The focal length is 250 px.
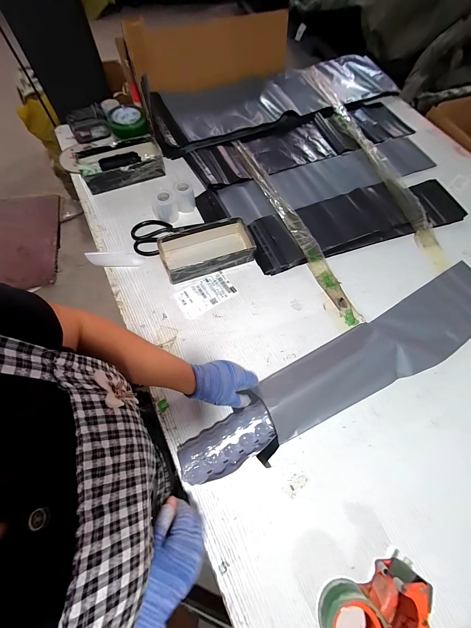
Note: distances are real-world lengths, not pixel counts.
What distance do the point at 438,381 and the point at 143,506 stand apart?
579 millimetres

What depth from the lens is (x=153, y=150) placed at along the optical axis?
738 millimetres

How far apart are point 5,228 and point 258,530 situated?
6.791 feet

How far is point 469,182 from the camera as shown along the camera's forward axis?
790mm

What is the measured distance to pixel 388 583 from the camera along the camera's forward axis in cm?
38.8

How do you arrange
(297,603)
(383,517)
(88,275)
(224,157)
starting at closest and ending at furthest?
(297,603) < (383,517) < (224,157) < (88,275)

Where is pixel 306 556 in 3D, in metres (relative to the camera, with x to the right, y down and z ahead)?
(0.114, 0.391, 0.404)

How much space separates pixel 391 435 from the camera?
0.479 metres

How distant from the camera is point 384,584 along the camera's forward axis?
388 millimetres

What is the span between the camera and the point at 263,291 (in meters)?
0.602

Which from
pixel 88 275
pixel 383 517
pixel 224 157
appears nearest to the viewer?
pixel 383 517

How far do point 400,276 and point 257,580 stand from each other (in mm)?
680

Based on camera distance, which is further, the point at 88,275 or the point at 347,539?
the point at 88,275

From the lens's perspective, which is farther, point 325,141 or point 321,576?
point 325,141

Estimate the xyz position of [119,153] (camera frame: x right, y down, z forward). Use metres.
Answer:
(-0.328, -0.454, 0.710)

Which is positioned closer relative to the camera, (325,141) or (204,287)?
(204,287)

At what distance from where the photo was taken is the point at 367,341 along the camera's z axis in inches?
19.67

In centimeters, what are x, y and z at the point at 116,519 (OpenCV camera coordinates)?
(-10.3, 17.8, 21.7)

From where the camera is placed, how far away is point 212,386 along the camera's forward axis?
0.422 meters

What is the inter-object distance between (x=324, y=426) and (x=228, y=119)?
972mm

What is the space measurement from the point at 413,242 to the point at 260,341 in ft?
1.675

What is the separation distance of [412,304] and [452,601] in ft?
1.713

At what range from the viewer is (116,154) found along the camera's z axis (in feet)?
2.311
